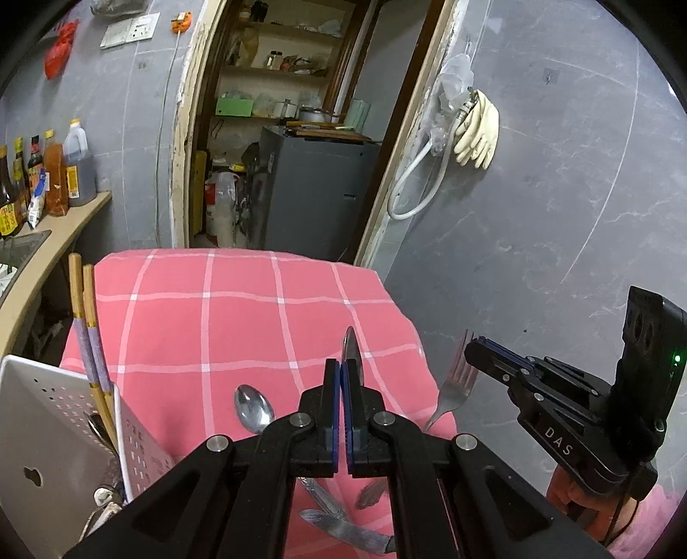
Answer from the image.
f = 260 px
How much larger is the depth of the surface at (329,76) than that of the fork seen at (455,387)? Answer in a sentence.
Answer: The surface at (329,76) sits deeper in the scene than the fork seen at (455,387), by 125.2 centimetres.
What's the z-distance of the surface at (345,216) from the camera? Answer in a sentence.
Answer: The range from the camera to the surface at (345,216) is 131.9 centimetres.
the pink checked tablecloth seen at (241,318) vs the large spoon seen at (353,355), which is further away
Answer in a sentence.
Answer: For the pink checked tablecloth seen at (241,318) versus the large spoon seen at (353,355), the deeper object is the pink checked tablecloth.
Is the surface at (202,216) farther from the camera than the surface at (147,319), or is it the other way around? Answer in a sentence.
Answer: Of the surface at (202,216) and the surface at (147,319), the camera is farther from the surface at (202,216).
